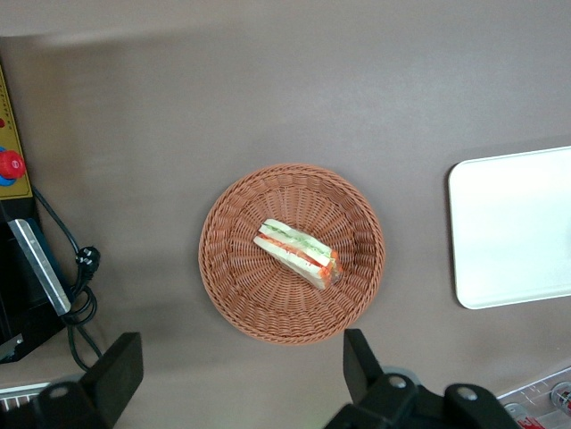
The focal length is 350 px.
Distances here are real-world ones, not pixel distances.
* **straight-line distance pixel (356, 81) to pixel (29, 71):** 0.527 metres
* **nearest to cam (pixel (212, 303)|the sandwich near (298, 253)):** The sandwich near (298, 253)
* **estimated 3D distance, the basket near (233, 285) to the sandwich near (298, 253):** 0.151 metres
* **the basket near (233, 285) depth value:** 0.589 metres
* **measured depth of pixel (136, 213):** 0.588 metres
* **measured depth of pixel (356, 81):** 0.567 metres
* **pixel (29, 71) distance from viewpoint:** 0.553 metres
